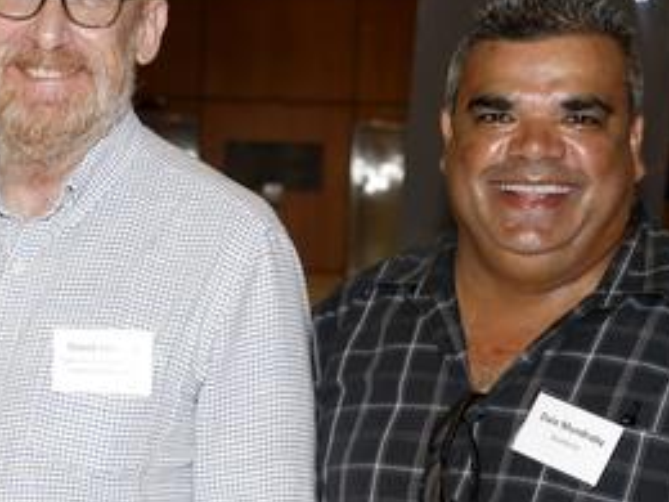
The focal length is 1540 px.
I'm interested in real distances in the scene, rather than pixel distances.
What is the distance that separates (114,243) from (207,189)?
0.39 ft

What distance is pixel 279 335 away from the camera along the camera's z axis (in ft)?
5.32

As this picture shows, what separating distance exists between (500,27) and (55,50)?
1.88 ft

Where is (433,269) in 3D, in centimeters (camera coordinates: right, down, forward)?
(13, 2, 204)

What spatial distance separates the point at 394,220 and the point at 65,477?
14710 millimetres

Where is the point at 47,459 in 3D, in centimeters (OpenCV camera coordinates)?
(-30, 22, 161)

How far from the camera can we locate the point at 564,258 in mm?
1898

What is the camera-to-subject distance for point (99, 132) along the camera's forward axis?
1713mm

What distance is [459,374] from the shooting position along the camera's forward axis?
191cm

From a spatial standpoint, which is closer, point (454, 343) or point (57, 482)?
point (57, 482)

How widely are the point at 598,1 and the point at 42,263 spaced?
0.76m

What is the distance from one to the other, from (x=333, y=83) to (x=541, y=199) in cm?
1441

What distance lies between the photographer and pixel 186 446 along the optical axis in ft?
5.41

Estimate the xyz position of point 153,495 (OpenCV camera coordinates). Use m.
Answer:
(-0.19, 0.26, 1.63)

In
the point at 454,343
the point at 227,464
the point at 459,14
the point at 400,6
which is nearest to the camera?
the point at 227,464

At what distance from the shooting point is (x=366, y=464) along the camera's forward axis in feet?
6.17

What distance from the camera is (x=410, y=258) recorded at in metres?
2.11

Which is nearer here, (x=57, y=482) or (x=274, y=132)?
(x=57, y=482)

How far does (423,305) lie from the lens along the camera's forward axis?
6.56 feet

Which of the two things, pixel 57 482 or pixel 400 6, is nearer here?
pixel 57 482

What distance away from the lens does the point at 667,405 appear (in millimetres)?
1789

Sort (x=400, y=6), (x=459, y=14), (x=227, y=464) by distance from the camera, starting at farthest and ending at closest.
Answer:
(x=400, y=6), (x=459, y=14), (x=227, y=464)

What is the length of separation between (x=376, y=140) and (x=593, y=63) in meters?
14.3
